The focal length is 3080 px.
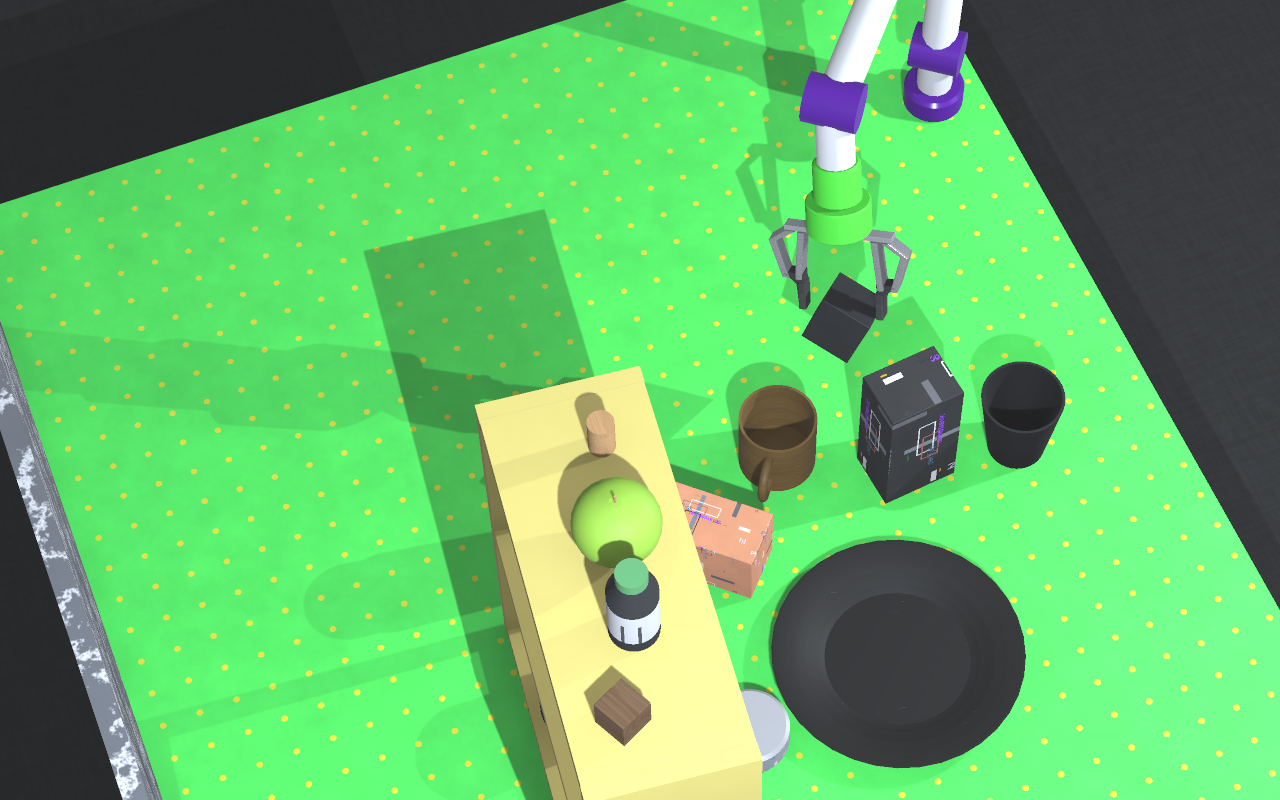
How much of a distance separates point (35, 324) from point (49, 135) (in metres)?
0.986

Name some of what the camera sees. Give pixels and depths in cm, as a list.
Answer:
- bottle (633, 606): 270.0 cm
- block (842, 318): 327.8 cm

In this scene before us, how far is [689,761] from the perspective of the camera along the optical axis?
2.710 meters

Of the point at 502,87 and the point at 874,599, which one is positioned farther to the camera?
the point at 502,87

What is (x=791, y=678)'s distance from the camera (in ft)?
10.620

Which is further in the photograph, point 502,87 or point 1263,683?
point 502,87

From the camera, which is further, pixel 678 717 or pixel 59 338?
pixel 59 338

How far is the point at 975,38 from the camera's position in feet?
14.711

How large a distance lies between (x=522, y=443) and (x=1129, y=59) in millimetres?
1855

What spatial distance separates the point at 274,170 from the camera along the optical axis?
360.9cm

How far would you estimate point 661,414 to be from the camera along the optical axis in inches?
134.85

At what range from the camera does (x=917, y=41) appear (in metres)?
3.533

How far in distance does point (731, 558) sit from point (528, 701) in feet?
0.856

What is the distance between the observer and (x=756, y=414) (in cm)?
337.8

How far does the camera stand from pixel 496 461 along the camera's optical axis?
9.424 ft

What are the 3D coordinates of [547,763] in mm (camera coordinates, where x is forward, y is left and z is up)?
(3191, 96, -377)

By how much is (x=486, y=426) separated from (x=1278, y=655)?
0.929 metres

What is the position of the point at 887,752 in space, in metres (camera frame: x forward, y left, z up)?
(3.191, -0.257, -0.366)
